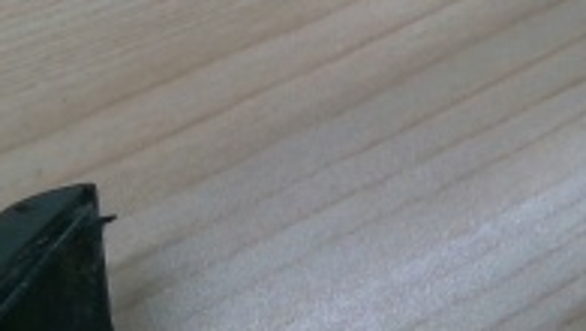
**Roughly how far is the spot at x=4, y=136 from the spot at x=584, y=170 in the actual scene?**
I'd say 10.4 cm.

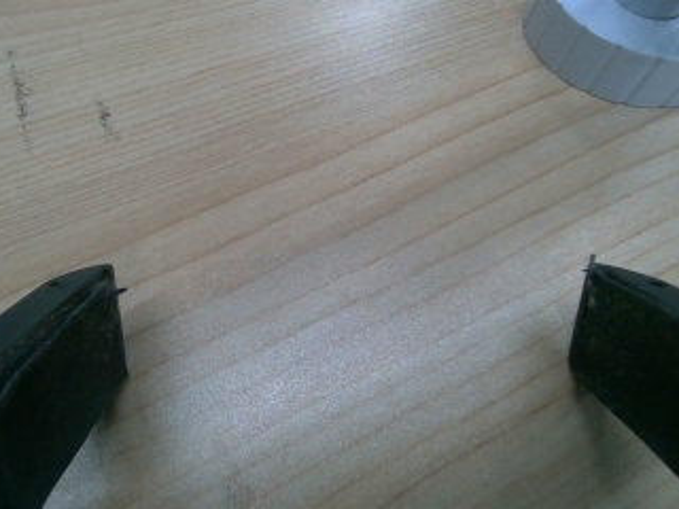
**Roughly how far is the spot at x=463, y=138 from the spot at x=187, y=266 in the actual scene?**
I'd say 7.7 cm.

